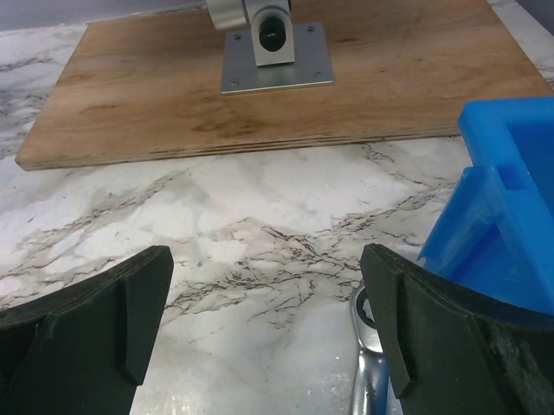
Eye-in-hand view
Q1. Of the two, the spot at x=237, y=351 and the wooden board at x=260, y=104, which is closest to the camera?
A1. the spot at x=237, y=351

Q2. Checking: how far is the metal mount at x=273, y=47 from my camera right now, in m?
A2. ~0.279 m

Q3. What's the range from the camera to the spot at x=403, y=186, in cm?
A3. ~24.4 cm

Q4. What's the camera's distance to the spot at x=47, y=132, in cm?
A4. ~29.5 cm

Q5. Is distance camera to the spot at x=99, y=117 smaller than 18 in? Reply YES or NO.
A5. YES

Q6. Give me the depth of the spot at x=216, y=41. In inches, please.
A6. ~13.8 in

